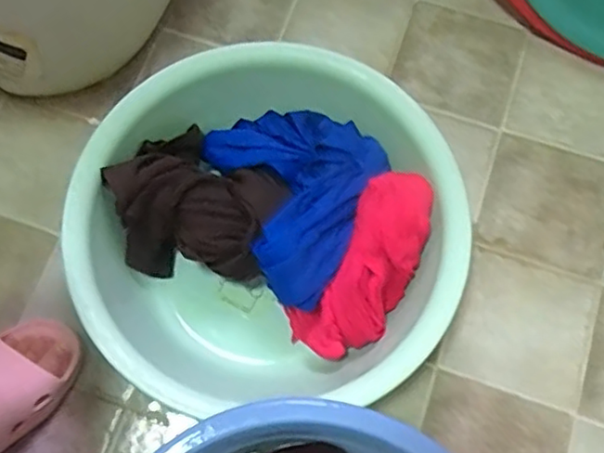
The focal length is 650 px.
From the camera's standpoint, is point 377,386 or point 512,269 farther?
point 512,269

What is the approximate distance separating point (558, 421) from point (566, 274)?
0.164 m

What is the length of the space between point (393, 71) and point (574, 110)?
23.0 centimetres

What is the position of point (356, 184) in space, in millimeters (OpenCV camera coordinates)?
(57, -44, 688)

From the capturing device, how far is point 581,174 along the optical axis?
0.800m

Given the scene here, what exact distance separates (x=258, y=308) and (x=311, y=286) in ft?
0.331

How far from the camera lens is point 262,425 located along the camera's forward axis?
0.541 m

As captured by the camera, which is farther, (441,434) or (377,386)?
(441,434)

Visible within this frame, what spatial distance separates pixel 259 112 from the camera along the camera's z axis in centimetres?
75.7

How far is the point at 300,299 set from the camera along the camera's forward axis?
2.173 ft

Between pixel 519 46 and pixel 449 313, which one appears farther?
pixel 519 46

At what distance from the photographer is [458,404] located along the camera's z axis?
704 millimetres

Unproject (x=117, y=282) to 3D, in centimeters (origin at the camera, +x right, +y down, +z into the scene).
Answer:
(-19.6, 6.0, 68.1)

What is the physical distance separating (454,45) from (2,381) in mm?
668

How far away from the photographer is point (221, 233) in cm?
65.1

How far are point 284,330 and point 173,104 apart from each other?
27.6cm

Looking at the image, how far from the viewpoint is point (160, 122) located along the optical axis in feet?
2.288

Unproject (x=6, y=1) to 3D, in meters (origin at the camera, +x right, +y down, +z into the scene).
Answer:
(-0.309, -0.235, 0.665)

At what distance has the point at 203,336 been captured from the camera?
2.353 ft

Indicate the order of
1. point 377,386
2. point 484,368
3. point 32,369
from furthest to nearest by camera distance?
point 484,368, point 32,369, point 377,386

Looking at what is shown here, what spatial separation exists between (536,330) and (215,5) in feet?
1.874

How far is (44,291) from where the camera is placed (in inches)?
28.35

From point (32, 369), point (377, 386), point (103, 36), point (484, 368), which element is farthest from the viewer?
point (103, 36)
